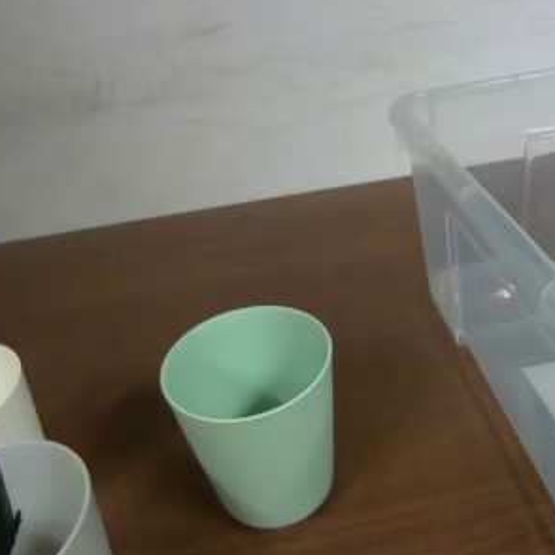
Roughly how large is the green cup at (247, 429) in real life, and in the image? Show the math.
Real size ≈ 10.1 cm
Endpoints: (245, 308), (249, 524)
Apparent size = √((249 − 245)² + (524 − 308)²) = 216 px
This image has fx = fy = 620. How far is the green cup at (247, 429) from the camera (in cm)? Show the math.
Distance = focal length × real size / apparent size = 620 × 10.1 / 216 = 29.0 cm
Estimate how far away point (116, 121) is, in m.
0.591
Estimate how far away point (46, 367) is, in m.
0.436
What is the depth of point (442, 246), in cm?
36.4
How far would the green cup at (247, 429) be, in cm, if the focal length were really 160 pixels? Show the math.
Distance = focal length × real size / apparent size = 160 × 10.1 / 216 = 7.5 cm
